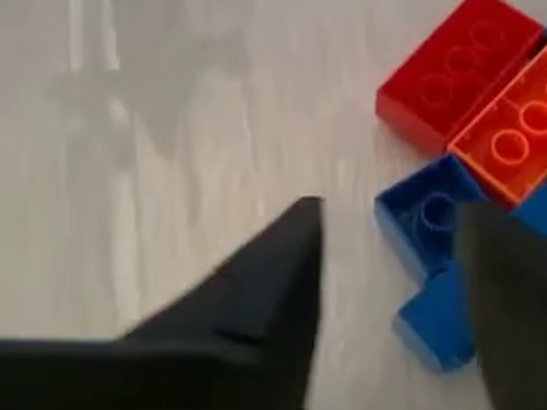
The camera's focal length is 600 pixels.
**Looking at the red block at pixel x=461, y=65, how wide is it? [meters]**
0.031 m

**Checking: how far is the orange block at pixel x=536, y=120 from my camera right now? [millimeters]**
215 mm

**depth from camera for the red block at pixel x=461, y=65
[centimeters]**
22.8 cm

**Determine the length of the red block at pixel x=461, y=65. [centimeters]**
6.8 cm

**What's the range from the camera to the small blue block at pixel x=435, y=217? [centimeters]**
20.1 cm

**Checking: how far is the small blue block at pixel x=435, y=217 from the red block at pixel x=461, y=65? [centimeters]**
6.2 cm

